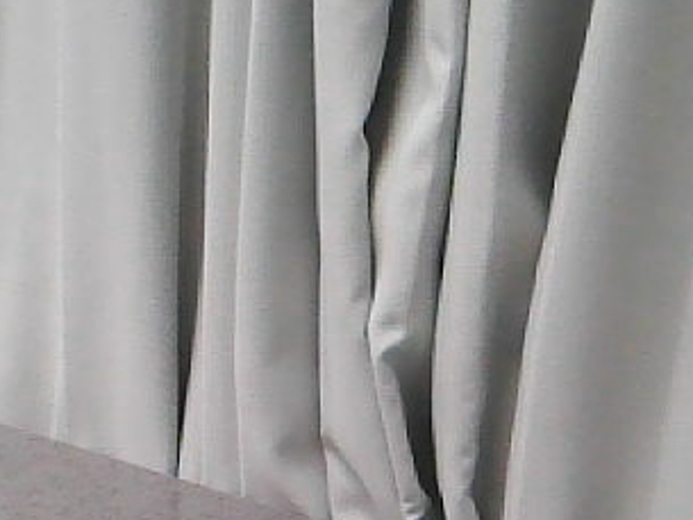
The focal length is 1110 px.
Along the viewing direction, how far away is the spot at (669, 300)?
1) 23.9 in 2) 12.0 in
1)
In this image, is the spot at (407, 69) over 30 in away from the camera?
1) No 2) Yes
1)
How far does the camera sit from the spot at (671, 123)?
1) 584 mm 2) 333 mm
1)
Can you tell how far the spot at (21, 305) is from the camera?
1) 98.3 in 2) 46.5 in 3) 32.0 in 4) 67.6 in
3)
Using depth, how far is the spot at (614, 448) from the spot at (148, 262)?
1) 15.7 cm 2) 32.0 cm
2)
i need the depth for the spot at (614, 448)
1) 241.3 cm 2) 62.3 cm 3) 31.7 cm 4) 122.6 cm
2)
